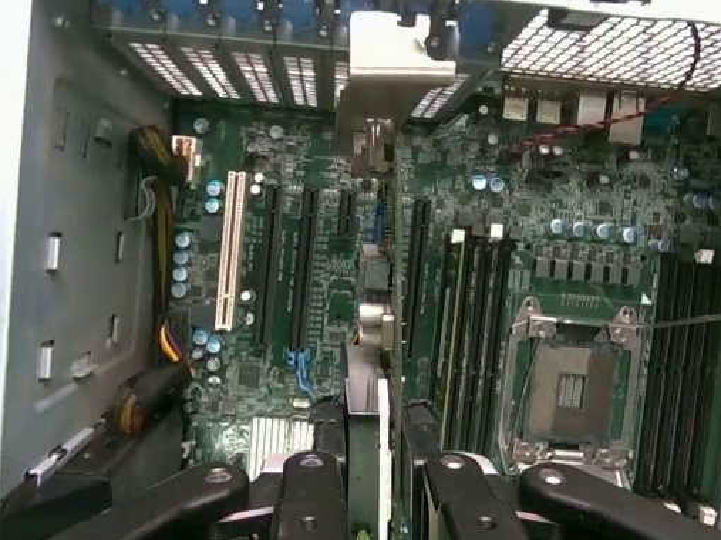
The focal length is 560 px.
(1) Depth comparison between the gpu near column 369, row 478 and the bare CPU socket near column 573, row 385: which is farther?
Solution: the bare CPU socket
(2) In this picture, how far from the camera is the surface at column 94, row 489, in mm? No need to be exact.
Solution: around 213 millimetres
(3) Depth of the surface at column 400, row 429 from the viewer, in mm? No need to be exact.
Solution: around 137 millimetres
